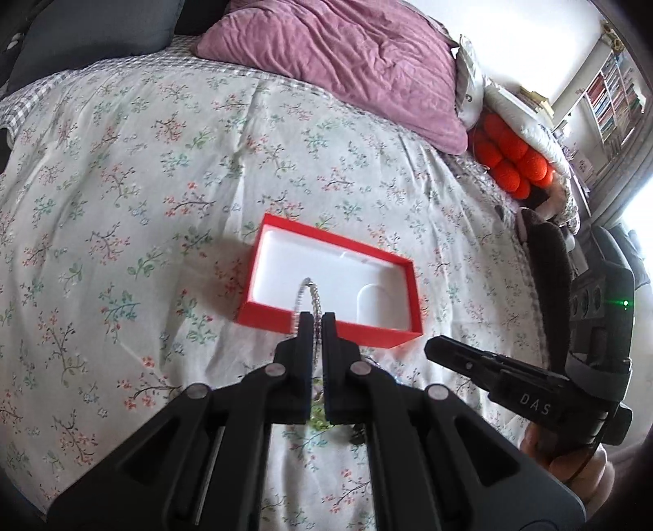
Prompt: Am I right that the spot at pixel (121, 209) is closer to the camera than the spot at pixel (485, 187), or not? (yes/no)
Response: Yes

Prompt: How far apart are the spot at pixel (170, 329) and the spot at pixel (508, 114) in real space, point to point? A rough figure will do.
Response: 1.04 m

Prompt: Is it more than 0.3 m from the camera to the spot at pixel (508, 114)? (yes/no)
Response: Yes

